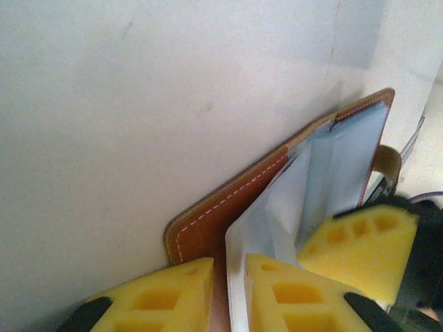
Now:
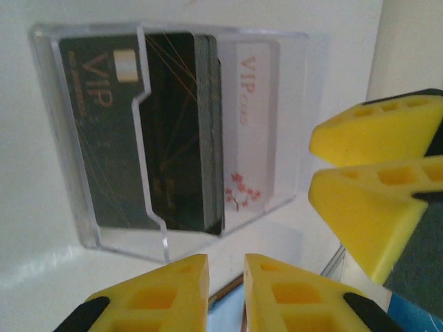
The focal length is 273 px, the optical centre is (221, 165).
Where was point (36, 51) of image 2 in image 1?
out of view
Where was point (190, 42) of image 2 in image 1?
moved
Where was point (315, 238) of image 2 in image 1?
[410, 97]
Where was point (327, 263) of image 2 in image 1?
[402, 149]
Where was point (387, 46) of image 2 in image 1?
out of view
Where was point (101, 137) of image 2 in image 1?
out of view
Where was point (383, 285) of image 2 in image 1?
moved
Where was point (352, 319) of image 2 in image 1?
on the gripper
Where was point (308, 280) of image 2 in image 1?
on the gripper
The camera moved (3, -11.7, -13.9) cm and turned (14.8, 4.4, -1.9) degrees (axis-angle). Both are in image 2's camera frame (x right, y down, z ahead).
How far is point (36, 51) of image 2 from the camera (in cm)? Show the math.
In image 1: out of view, so can't triangulate
Depth by eye ~ 10.7 cm
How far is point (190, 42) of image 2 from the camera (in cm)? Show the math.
In image 1: it moved, so can't triangulate
Depth by eye ~ 10.1 cm
